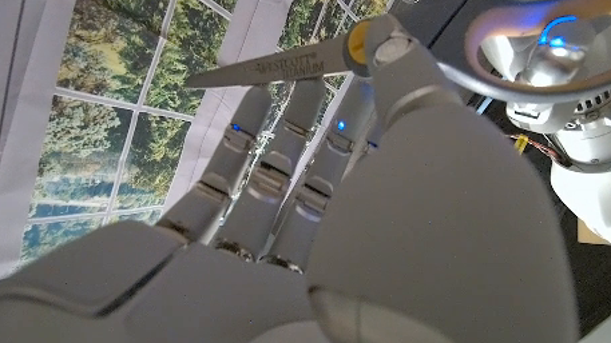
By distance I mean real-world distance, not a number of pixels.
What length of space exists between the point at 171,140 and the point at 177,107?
0.07 m

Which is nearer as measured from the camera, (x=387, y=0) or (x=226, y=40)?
(x=226, y=40)

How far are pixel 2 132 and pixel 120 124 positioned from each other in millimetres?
140

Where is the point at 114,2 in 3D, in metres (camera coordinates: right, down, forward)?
(-0.259, -0.213, 0.440)

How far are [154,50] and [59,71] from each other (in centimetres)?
13.0

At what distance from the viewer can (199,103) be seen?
62.7 centimetres

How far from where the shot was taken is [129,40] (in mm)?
471

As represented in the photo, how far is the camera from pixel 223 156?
11.8cm

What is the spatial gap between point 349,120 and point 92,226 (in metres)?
0.60

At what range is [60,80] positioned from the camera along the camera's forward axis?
1.418 feet

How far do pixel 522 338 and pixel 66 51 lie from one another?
0.54 meters

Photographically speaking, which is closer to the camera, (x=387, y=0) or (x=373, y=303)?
(x=373, y=303)

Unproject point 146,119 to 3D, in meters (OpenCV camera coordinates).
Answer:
(-0.279, -0.083, 0.551)

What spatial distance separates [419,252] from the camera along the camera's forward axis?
0.05 metres

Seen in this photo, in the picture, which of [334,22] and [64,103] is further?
[334,22]

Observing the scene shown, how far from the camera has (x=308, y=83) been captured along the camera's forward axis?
13.0cm

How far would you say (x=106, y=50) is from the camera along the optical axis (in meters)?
0.46

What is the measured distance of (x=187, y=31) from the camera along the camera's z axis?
0.53 metres

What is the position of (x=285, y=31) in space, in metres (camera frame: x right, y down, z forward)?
(-0.044, -0.300, 0.723)

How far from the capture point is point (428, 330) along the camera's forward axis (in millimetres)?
47

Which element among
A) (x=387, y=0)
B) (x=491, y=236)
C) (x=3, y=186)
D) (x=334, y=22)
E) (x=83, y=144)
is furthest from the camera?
(x=387, y=0)

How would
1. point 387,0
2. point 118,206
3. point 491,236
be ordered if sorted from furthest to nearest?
point 387,0 > point 118,206 > point 491,236
